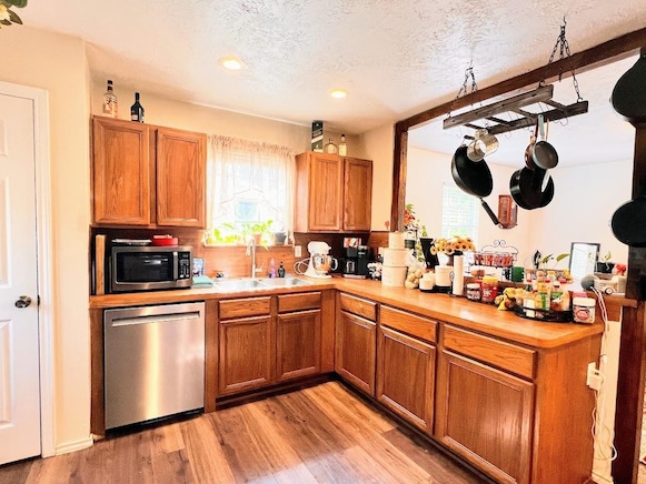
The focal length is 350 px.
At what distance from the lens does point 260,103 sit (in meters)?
3.13

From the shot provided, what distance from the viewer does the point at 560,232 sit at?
5.89 m

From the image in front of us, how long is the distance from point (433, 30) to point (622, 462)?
2.54 m

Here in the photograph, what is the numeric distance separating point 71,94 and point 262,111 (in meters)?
1.56

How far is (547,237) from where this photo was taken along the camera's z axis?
240 inches

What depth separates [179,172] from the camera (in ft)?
8.97

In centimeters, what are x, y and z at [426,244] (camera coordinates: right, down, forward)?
(92, 3, 311)

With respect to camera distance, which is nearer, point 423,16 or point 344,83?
point 423,16

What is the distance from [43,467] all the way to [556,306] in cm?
298

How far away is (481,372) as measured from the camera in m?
1.86

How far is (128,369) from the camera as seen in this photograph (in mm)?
2329

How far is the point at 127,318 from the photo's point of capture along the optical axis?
7.58ft

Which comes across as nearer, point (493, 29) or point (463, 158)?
point (493, 29)

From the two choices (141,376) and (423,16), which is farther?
(141,376)

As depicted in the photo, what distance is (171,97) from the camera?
302 centimetres

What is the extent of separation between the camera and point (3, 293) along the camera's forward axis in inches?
78.6

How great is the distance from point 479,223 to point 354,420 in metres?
4.19

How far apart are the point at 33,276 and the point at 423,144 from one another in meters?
4.24

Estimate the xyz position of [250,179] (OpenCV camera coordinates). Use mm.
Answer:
(-697, -606, 3456)

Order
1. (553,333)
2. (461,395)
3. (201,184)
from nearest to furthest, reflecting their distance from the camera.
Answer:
(553,333)
(461,395)
(201,184)

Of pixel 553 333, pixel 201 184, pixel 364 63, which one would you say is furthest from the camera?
pixel 201 184

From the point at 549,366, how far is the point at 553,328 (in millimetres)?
221

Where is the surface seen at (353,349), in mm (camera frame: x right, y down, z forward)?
(249, 886, 2891)
